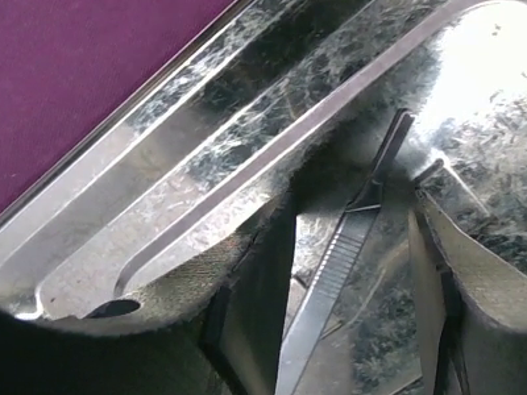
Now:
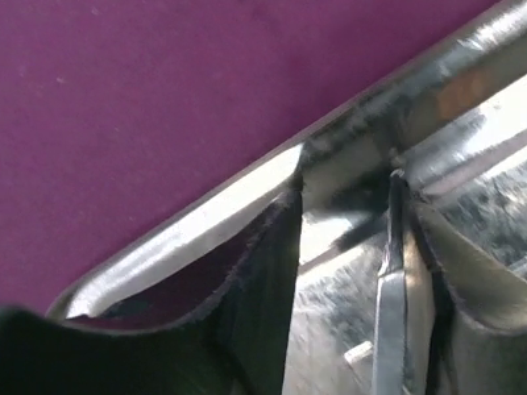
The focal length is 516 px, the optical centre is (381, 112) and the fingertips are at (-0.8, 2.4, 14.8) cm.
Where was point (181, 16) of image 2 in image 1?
out of view
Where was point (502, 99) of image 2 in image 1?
out of view
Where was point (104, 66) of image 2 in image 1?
out of view
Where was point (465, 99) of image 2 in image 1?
[353, 1]
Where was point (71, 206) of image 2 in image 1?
out of view
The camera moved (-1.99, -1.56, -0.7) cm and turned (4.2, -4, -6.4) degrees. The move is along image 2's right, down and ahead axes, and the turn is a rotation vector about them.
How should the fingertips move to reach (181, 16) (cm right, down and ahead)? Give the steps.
Same point in image 1: out of view, so can't triangulate
Estimated depth ≈ 14.3 cm
Right of the camera = (x − centre x) × depth ÷ focal length = (181 − 381) × 14.3 ÷ 516 = -5.5 cm
Down from the camera = (y − centre y) × depth ÷ focal length = (16 − 112) × 14.3 ÷ 516 = -2.7 cm
From the fingertips = (right, down, depth) − fingertips = (-5.5, -2.7, 14.3) − (-0.8, 2.4, 14.8) = (-4.7, -5.1, -0.5) cm
Would closing now pinch that exact spot? no
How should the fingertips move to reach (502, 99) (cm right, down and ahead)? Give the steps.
Same point in image 1: out of view, so can't triangulate
Estimated depth ≈ 14.1 cm
Right of the camera = (x − centre x) × depth ÷ focal length = (502 − 381) × 14.1 ÷ 516 = 3.3 cm
Down from the camera = (y − centre y) × depth ÷ focal length = (99 − 112) × 14.1 ÷ 516 = -0.4 cm
From the fingertips = (right, down, depth) − fingertips = (3.3, -0.4, 14.1) − (-0.8, 2.4, 14.8) = (4.1, -2.8, -0.7) cm
Would closing now pinch that exact spot? no
